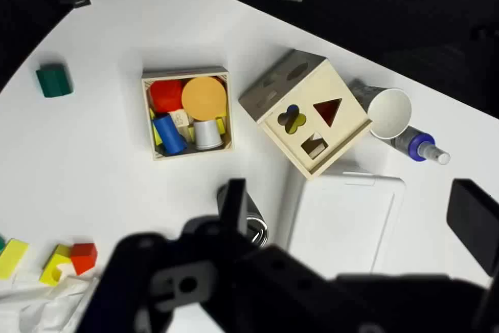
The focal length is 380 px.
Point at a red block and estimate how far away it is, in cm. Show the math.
Pixel: (83, 250)
Endpoints: (83, 243), (84, 272)
Apparent size = sqrt((84 - 83)**2 + (272 - 243)**2) = 29 px
Physical size ~ 4.9 cm
Distance from the camera = focal length * physical size / apparent size = 380 * 4.9 / 29 = 64.2 cm
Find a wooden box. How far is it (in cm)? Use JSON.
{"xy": [301, 89], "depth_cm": 56.3}
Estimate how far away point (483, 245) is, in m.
0.133
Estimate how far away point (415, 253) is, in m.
0.896
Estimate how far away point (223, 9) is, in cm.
60.1
